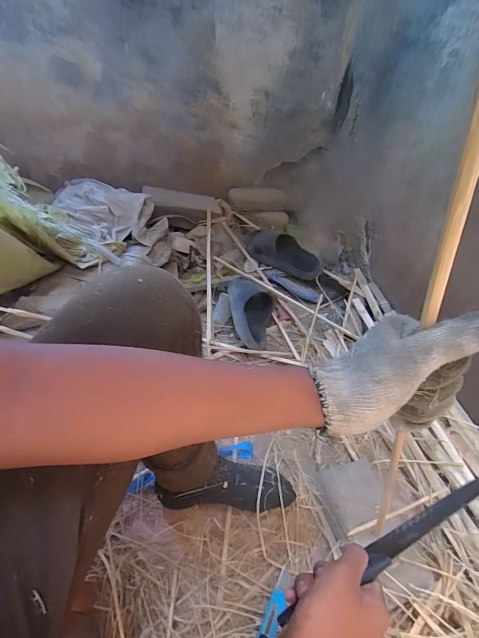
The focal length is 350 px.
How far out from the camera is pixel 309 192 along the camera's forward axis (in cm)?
129.1

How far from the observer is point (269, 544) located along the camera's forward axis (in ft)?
1.944

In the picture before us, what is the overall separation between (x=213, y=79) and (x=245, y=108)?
5.06 inches

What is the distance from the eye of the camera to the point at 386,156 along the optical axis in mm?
978

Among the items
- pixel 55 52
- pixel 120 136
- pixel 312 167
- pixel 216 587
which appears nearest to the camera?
pixel 216 587

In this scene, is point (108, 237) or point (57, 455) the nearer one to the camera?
point (57, 455)

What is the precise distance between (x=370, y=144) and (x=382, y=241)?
29.9 centimetres

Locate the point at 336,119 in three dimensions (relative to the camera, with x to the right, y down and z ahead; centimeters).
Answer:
(32.5, -67.0, 118.1)

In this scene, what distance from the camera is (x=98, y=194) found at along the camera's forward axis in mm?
1023

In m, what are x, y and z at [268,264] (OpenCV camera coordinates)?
(0.093, -0.173, 1.114)

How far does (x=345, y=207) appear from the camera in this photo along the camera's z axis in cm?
117.1

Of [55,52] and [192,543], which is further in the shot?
[55,52]

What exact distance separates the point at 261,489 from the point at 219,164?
105.8cm

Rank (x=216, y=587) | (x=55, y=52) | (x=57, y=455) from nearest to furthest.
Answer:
(x=57, y=455) → (x=216, y=587) → (x=55, y=52)

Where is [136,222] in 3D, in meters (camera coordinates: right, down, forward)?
(-0.312, -0.291, 1.061)

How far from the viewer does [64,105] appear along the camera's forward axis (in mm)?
1048

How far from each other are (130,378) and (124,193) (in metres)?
0.976

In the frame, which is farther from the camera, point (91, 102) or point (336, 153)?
point (336, 153)

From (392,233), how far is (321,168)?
42.2cm

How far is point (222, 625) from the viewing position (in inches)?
19.45

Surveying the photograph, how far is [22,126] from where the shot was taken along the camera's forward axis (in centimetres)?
106.9

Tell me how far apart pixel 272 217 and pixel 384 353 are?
1.099 meters

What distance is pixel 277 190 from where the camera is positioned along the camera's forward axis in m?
1.293
